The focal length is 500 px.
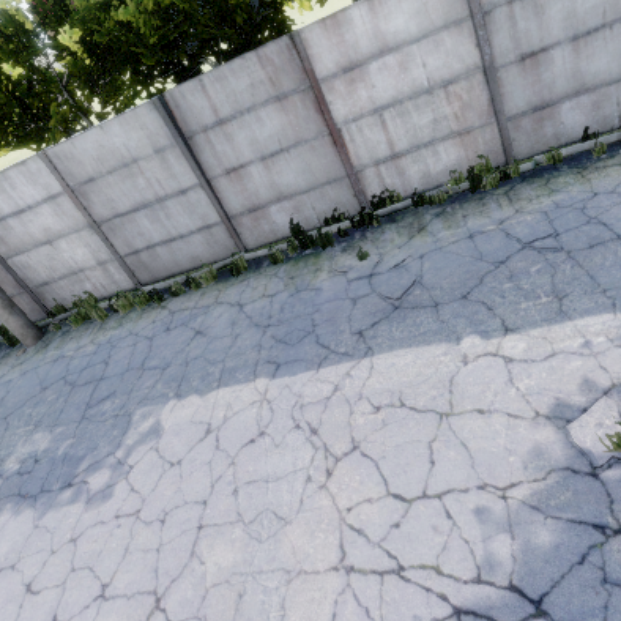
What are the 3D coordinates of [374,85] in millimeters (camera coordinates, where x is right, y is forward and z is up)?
(1150, 8835, 4098)

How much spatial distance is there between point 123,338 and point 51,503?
3.75m

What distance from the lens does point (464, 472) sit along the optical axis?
5378 millimetres

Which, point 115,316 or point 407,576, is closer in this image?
point 407,576

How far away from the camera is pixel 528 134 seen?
9.12 m

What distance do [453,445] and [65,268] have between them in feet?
33.2

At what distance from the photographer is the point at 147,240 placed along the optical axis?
11.3 meters

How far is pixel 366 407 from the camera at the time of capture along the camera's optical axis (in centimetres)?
654

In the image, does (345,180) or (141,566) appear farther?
(345,180)

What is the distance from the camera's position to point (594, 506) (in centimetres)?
466

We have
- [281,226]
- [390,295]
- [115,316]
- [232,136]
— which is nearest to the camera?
[390,295]

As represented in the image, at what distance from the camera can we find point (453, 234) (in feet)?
28.2

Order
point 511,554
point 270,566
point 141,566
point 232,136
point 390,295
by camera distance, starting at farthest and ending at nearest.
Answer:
point 232,136 > point 390,295 > point 141,566 > point 270,566 > point 511,554

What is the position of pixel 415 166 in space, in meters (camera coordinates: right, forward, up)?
(2.04, 9.69, 2.86)

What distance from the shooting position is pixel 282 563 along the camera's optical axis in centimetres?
545

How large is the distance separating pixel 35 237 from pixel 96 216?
1761 mm

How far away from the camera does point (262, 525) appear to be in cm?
588

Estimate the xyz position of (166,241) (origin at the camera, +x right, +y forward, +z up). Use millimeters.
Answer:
(-3289, 11279, 1602)

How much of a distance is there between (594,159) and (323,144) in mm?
4761

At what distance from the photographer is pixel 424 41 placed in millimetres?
8312

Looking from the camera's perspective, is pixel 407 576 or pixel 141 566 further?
pixel 141 566

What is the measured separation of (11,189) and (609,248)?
450 inches

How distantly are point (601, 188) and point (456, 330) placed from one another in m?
3.54
